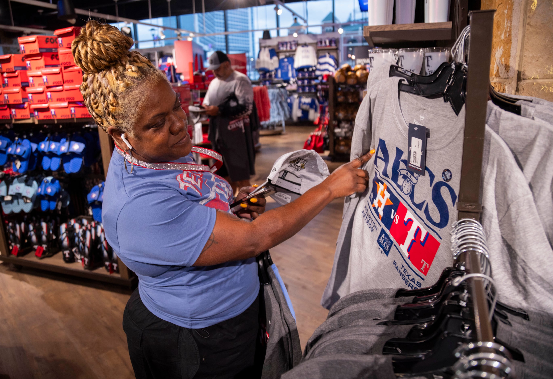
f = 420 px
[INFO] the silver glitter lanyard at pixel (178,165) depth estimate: 1.042 meters
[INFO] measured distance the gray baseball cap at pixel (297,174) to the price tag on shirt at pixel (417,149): 0.376 meters
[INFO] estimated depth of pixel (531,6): 0.967 meters
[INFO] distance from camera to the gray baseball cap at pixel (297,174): 1.181 meters
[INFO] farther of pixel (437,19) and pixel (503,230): pixel (437,19)
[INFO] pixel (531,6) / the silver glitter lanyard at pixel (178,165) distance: 0.916 meters
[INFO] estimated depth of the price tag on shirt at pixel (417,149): 0.898 meters
